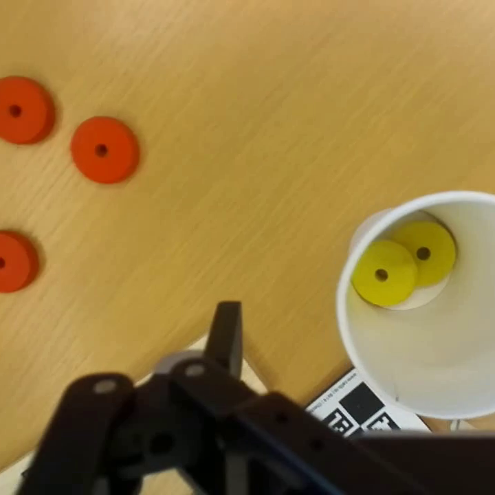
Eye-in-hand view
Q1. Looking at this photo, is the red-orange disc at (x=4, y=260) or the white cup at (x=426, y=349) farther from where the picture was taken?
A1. The red-orange disc.

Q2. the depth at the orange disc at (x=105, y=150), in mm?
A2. 286mm.

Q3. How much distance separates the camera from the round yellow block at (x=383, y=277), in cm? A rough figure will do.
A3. 28cm.

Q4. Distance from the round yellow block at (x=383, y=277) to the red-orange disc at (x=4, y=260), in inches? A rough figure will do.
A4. 9in.

